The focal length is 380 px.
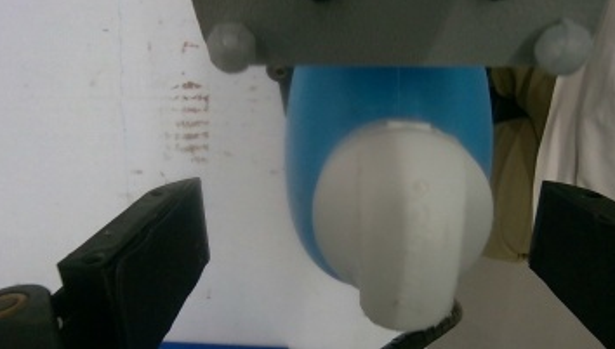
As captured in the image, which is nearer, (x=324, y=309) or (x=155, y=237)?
(x=155, y=237)

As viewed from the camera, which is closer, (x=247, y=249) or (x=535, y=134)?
(x=247, y=249)

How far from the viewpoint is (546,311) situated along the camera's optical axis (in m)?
0.92

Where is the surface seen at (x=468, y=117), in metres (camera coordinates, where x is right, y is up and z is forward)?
(0.043, 0.015, 0.099)

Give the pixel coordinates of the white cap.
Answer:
[405,223]

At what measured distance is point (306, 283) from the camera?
14.58 inches

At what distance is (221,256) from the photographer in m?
0.37

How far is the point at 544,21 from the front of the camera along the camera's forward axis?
0.191 feet

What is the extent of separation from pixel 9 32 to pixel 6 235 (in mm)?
189

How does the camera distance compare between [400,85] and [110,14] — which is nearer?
[400,85]

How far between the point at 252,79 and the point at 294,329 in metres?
0.25

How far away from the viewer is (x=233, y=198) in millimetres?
356

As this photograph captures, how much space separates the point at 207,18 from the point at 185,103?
298 mm

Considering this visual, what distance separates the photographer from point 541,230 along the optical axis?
0.09m

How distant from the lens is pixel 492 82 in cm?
45.3

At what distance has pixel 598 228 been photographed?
0.07 metres

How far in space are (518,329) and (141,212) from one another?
1.10m

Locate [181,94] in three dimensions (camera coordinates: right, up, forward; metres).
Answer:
(-0.111, 0.070, 0.339)
